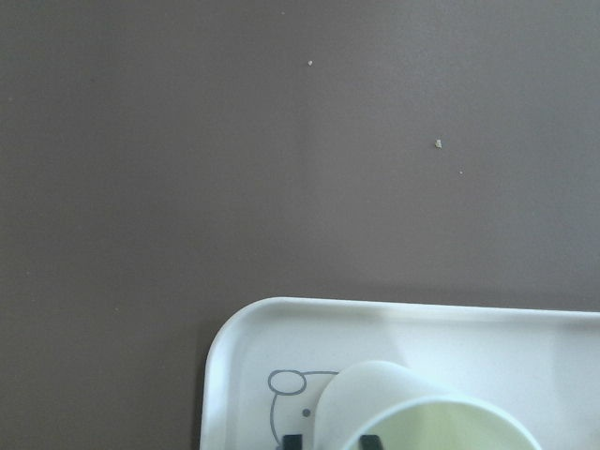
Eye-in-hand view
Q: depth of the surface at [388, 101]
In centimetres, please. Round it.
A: 23
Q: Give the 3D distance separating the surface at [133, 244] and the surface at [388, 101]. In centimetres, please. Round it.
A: 15
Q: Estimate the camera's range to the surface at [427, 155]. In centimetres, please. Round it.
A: 23
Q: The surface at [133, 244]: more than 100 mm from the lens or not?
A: Yes.
